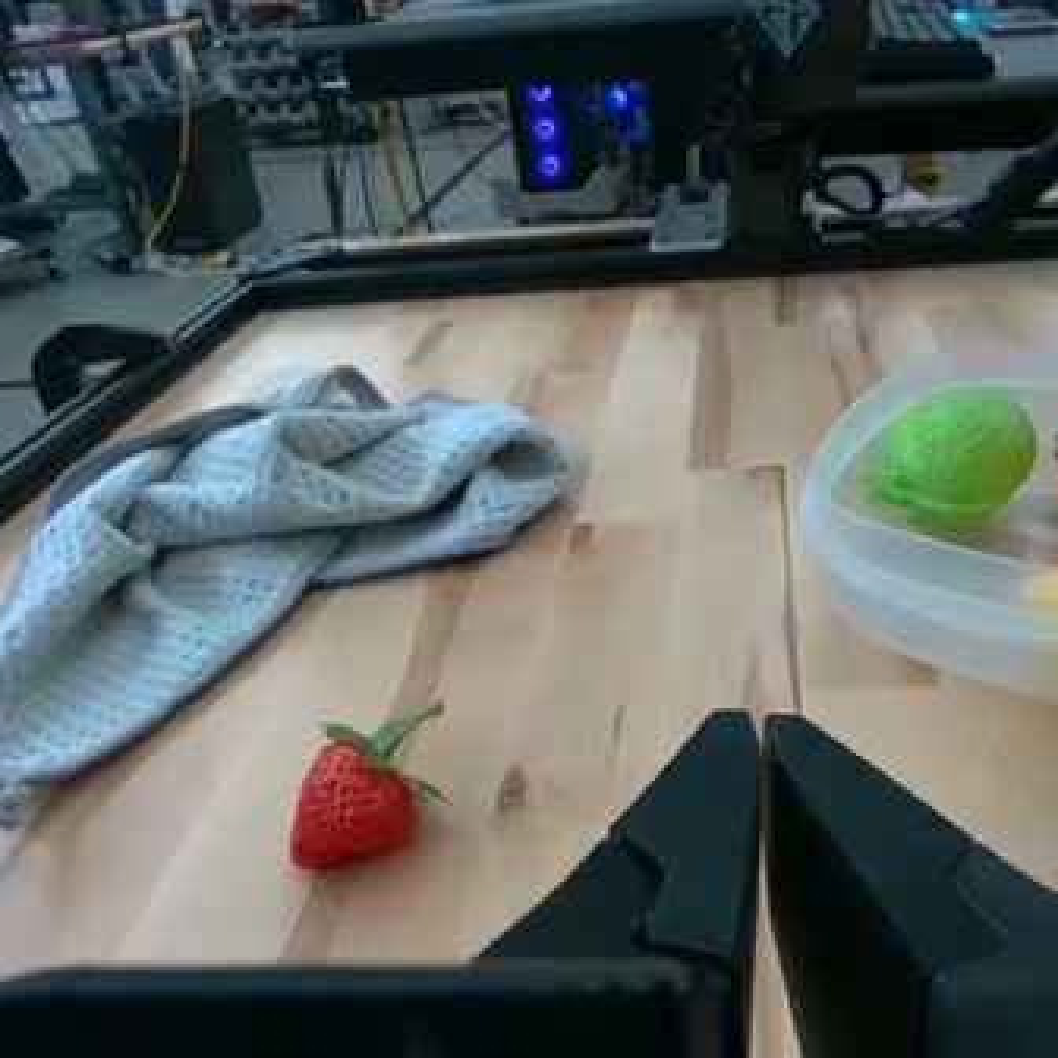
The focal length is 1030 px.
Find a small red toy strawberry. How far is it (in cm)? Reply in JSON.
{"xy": [357, 798], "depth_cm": 27.3}
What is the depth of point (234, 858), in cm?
28.1
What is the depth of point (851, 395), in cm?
50.4
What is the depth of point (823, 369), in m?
0.54
